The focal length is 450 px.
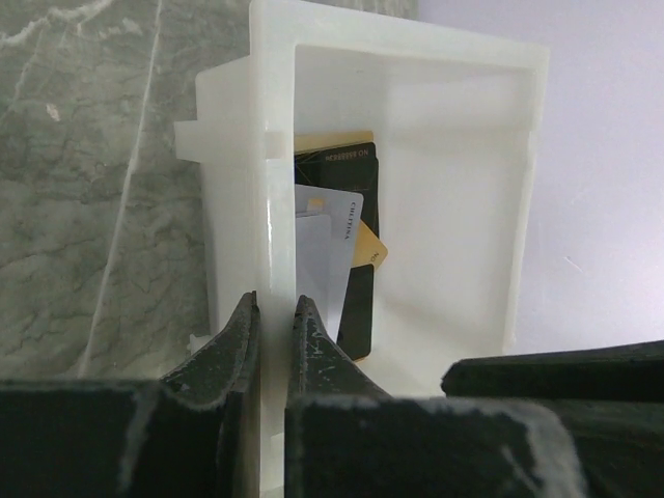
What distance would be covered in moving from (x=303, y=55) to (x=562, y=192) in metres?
0.47

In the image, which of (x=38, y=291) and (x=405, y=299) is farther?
(x=405, y=299)

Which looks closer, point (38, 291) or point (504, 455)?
point (504, 455)

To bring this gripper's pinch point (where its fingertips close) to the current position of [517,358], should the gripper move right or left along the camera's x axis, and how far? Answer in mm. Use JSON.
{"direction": "right", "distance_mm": 70}

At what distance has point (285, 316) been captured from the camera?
12.3 centimetres

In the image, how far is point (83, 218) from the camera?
15.5cm

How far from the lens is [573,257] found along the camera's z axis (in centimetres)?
51.6

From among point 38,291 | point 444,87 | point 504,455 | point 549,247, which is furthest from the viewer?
point 549,247

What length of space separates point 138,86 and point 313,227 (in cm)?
9.3

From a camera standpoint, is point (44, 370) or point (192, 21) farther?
point (192, 21)

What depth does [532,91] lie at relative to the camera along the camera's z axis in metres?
0.17

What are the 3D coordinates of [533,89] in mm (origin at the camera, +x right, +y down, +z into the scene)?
(75, -59, 171)

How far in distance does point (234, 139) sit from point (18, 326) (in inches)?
3.57

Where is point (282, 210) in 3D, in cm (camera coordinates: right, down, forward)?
(-1.3, -1.0, 11.9)

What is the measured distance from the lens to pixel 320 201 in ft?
0.66

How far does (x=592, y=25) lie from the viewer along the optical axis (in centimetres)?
48.5

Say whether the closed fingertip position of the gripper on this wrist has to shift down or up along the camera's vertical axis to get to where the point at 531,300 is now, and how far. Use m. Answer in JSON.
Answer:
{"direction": "down", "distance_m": 0.042}

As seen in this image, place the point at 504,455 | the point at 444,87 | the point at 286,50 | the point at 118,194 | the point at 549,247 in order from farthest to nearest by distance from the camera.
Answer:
1. the point at 549,247
2. the point at 444,87
3. the point at 118,194
4. the point at 286,50
5. the point at 504,455

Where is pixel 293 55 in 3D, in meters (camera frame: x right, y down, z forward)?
(-0.010, -0.049, 0.113)

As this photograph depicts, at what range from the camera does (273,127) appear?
0.11 m

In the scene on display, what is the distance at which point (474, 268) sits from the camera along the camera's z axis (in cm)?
20.7

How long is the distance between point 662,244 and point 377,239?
0.40 meters

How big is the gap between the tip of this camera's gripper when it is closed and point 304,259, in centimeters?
5.1

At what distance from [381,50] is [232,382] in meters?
0.10

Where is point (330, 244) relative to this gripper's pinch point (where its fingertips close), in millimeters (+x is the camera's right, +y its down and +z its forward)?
(15, -21, 59)

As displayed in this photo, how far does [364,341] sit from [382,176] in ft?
0.29

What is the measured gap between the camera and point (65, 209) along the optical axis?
0.15 metres
